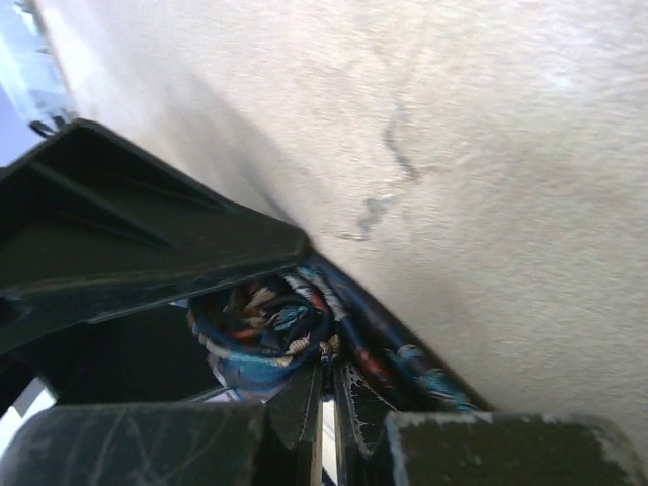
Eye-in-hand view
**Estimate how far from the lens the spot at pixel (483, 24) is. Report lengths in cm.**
6.4 centimeters

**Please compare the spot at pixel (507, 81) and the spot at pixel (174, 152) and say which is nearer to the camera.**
the spot at pixel (507, 81)

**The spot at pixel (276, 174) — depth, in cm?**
14.3 centimeters

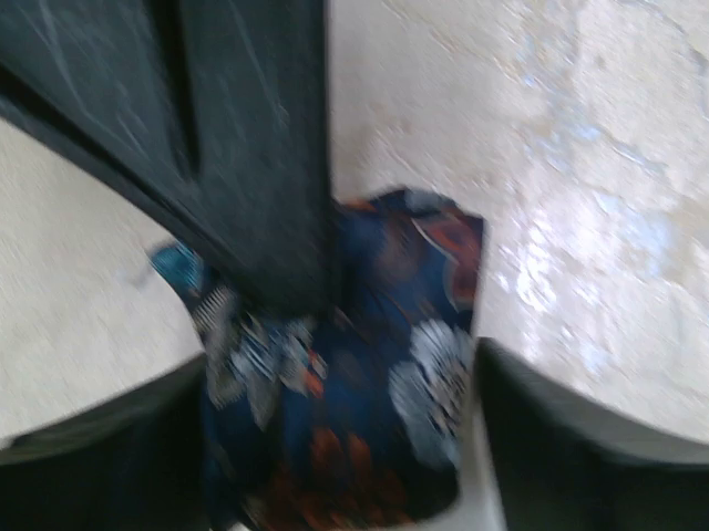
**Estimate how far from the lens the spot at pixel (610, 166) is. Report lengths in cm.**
16.1 centimeters

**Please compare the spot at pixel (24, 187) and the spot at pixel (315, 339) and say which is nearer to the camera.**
the spot at pixel (315, 339)

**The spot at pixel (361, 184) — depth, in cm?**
16.2 centimeters

